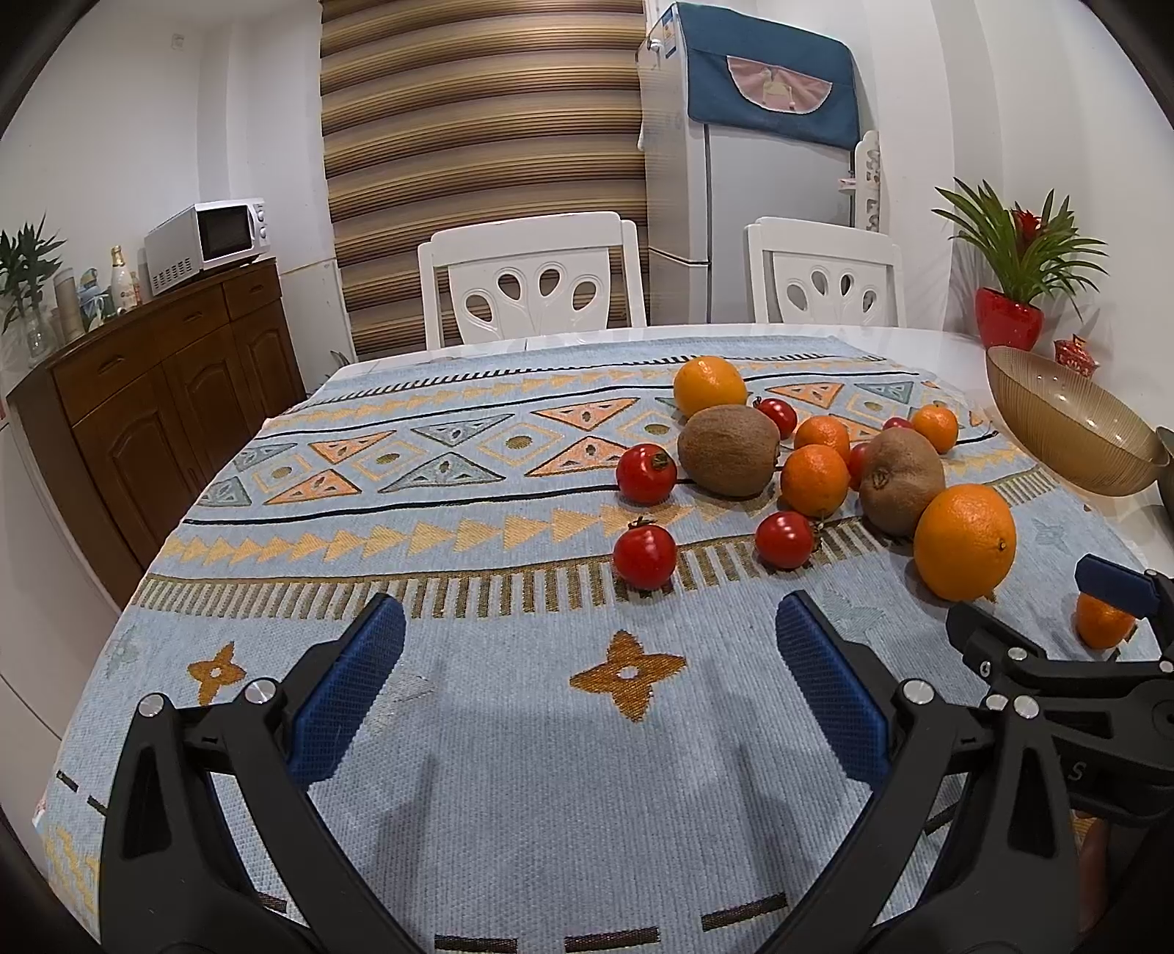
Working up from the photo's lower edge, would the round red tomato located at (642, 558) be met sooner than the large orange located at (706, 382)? yes
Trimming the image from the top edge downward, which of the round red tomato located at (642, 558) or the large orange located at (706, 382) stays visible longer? the round red tomato
